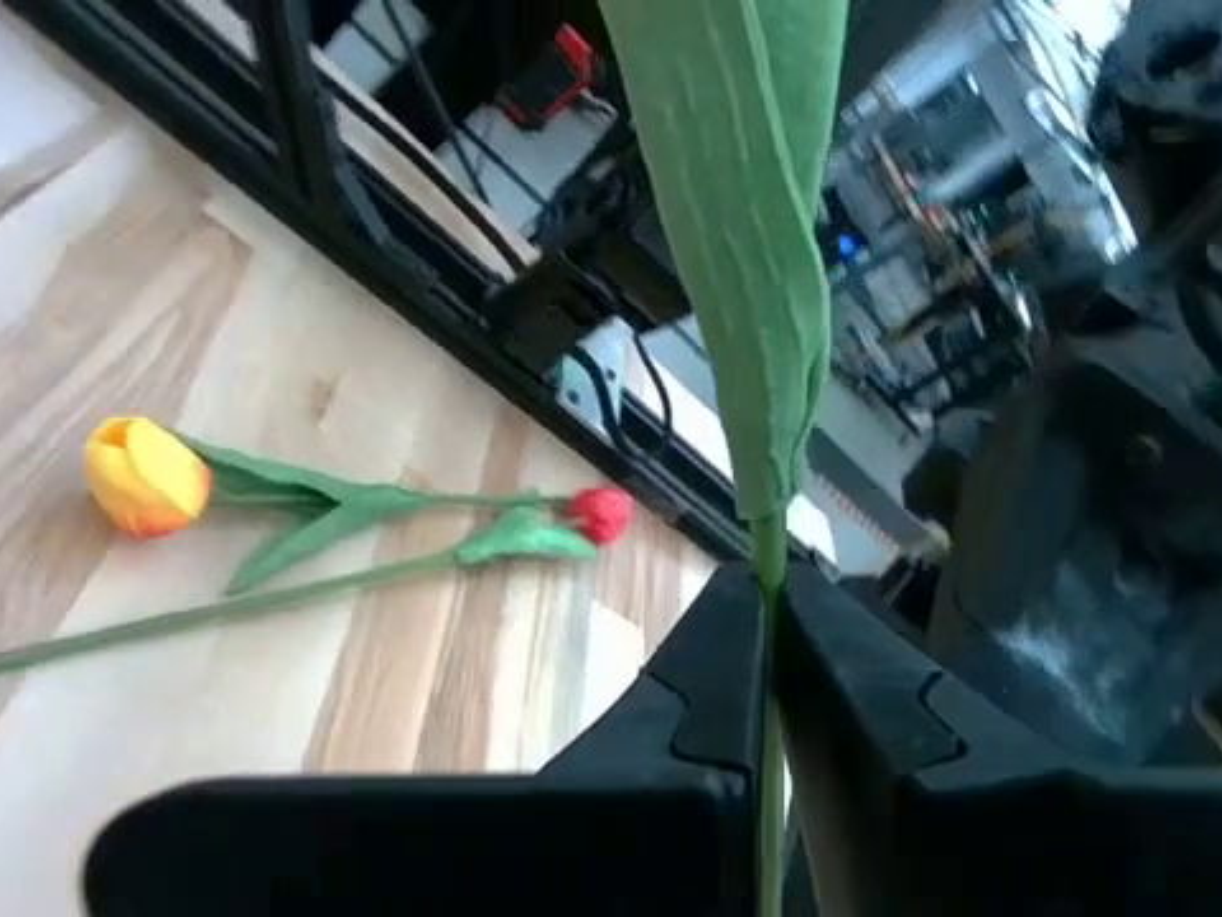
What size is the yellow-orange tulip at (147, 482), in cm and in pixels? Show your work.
Actual size ≈ 3.9 cm
Endpoints: (96, 431), (187, 522)
Size in the image = √((187 - 96)² + (522 - 431)²) = 129 px
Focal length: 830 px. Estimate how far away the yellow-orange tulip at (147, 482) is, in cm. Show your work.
Depth = focal length · actual size / size in the image = 830 · 3.9 / 129 = 25.1 cm
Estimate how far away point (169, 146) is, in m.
0.393
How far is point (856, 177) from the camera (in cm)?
538.8
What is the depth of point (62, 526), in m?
0.267
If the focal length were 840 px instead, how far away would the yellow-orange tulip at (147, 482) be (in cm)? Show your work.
Depth = focal length · actual size / size in the image = 840 · 3.9 / 129 = 25.4 cm
